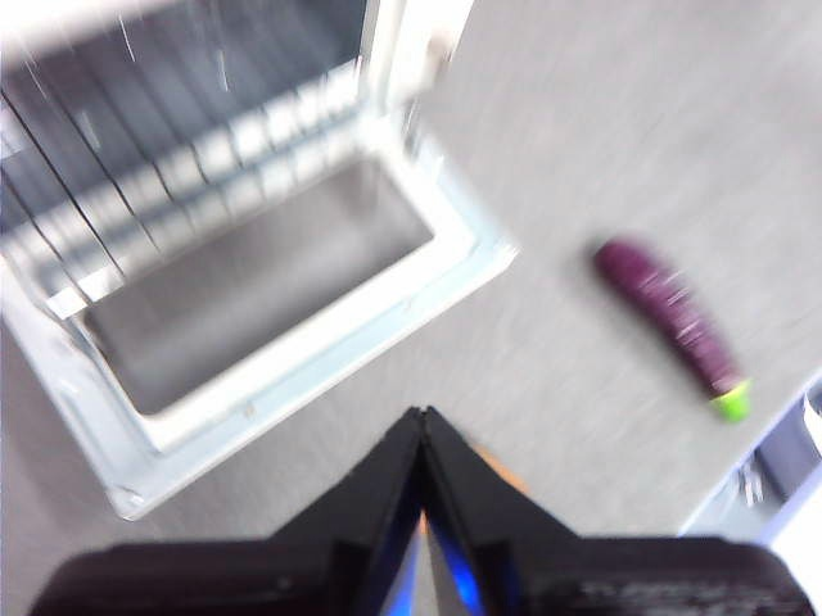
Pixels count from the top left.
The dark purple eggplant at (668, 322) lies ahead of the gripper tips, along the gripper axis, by 31.8 cm.
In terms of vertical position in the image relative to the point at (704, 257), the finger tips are further down.
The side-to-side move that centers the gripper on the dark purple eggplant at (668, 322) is 19.2 cm to the right.
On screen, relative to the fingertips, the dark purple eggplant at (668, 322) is higher.
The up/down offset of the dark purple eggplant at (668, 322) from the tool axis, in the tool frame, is 9.9 cm down.
